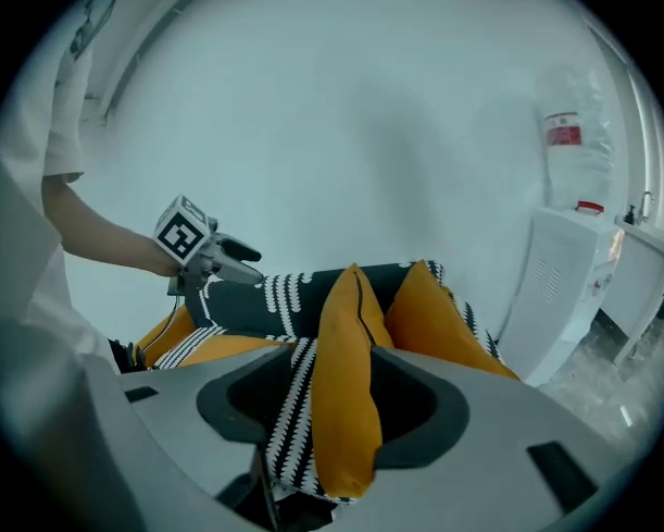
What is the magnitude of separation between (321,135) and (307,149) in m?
0.070

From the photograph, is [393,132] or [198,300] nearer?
[393,132]

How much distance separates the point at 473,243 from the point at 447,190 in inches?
8.89

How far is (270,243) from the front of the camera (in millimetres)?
704

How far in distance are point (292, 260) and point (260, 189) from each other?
1.094ft

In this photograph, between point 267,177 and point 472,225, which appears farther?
point 267,177

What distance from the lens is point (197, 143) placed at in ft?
1.817

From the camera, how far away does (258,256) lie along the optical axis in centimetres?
32.3

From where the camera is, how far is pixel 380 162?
0.485m

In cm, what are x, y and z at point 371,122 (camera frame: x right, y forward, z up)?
(13.1, 43.1, 47.1)

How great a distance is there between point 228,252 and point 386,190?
510mm

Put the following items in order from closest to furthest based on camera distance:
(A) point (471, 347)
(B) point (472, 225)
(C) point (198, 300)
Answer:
(A) point (471, 347)
(B) point (472, 225)
(C) point (198, 300)

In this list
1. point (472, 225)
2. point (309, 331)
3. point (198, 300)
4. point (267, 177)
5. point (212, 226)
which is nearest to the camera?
point (212, 226)

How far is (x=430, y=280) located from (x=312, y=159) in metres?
0.548

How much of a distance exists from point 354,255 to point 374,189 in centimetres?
25.4

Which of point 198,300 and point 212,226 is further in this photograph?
point 198,300

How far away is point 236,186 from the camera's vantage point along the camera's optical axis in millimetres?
621

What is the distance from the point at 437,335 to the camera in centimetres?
26.3

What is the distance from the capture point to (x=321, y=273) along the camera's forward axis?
0.688 meters

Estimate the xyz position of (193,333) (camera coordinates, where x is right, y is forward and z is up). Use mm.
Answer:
(-978, 905, -481)

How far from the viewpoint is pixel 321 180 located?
1.806ft

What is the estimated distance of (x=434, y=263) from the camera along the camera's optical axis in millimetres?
560

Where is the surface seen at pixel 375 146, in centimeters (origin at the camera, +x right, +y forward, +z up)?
(14.6, 46.5, 39.6)
